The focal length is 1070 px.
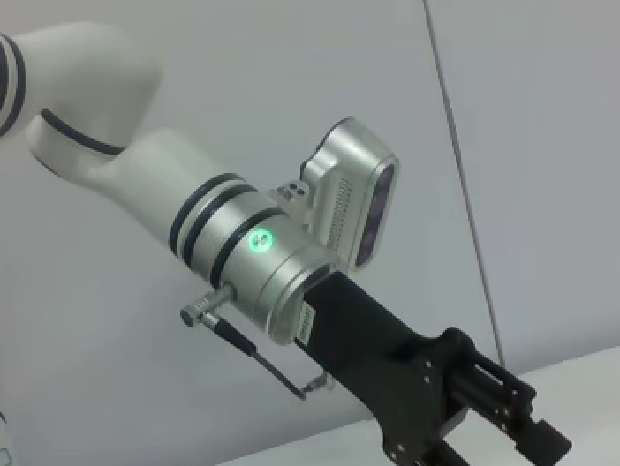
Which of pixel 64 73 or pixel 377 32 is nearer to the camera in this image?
pixel 64 73

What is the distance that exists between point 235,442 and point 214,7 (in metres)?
0.348

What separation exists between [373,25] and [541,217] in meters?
0.213

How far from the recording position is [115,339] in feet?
2.787

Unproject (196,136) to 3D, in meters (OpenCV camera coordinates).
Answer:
(-0.090, -0.076, 0.850)

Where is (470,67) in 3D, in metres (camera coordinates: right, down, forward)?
(0.130, -0.133, 0.890)

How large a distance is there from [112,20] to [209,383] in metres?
0.296

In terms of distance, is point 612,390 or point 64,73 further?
point 612,390

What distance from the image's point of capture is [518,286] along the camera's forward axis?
0.909 metres

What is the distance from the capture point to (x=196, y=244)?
571 millimetres

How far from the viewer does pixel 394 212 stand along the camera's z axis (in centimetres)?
88.5

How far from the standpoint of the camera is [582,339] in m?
0.922

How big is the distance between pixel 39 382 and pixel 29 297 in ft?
0.225

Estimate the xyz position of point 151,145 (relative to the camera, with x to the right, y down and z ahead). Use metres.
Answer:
(-0.089, -0.049, 0.600)

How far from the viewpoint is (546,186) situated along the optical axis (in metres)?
0.908

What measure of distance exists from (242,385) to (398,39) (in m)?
0.306

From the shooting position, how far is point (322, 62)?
86.5 cm

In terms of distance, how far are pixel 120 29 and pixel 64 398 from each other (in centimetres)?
29.3

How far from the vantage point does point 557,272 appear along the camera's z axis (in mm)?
915

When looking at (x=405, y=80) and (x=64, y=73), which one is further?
(x=405, y=80)

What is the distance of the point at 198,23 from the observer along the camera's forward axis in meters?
0.845
